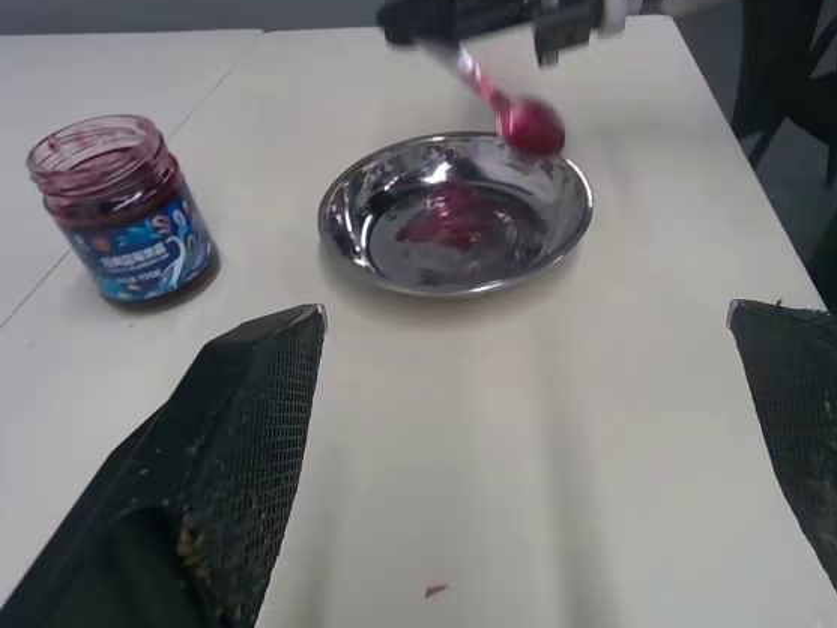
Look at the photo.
Does a rightward nudge carry the jam away from the centre or toward the centre of the image? toward the centre
Which side edge, left or right, could the jam reach with the shorter sideways trip? left
